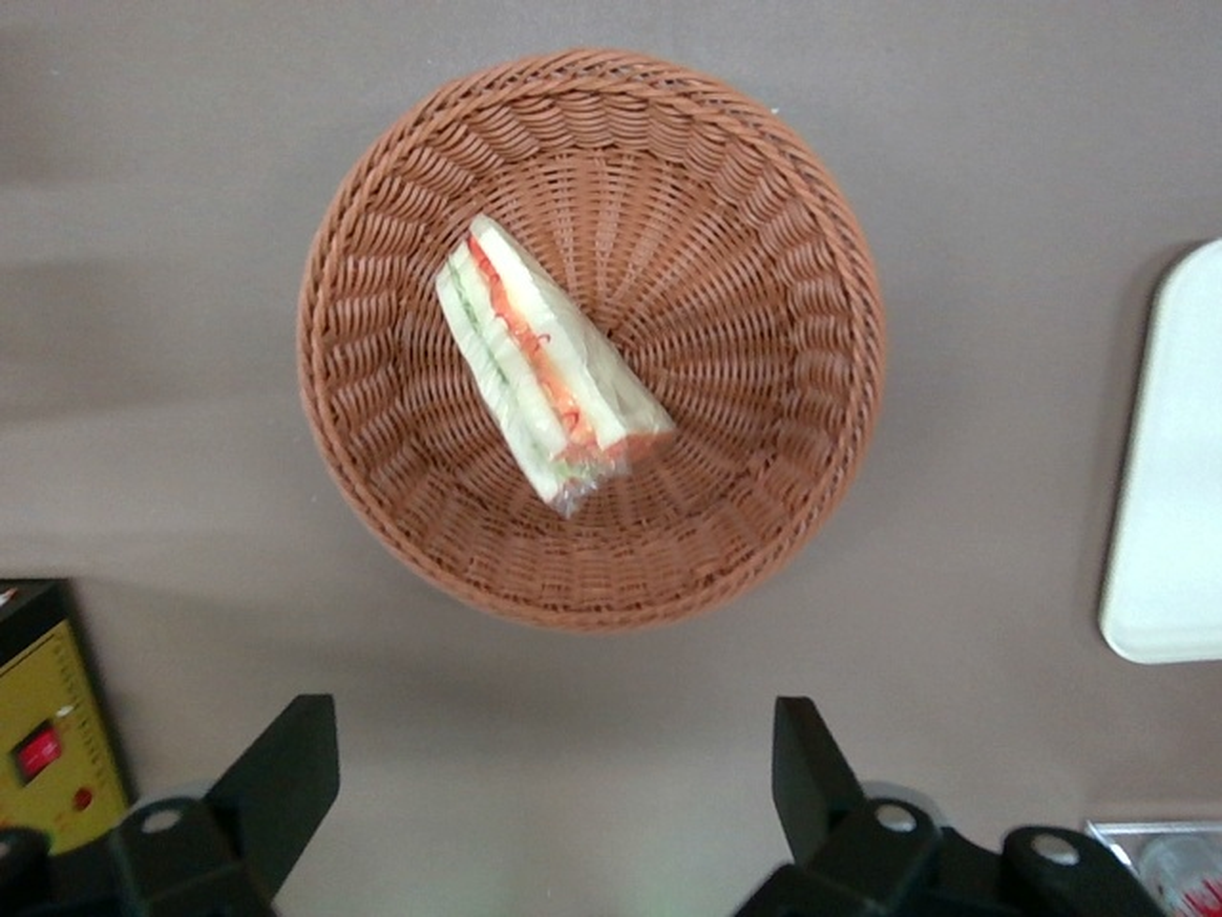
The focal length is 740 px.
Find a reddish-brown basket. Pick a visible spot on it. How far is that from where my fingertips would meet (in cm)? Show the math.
Where the fingertips would meet: at (561, 705), depth ≈ 16.3 cm
Reddish-brown basket: at (804, 228), depth ≈ 35.4 cm
Ahead = object depth − fingertip depth = 35.4 − 16.3 = 19.1 cm
Right of the fingertips ≈ 10.2 cm
Down from the fingertips ≈ -16.7 cm
Total distance = √(ahead² + right² + down²) = √(19.1² + 10.2² + (-16.7)²) = 27.3 cm
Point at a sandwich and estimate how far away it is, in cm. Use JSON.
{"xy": [545, 375], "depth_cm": 32.2}
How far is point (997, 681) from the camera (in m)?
0.50
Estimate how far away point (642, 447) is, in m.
0.33
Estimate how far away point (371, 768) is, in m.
0.53
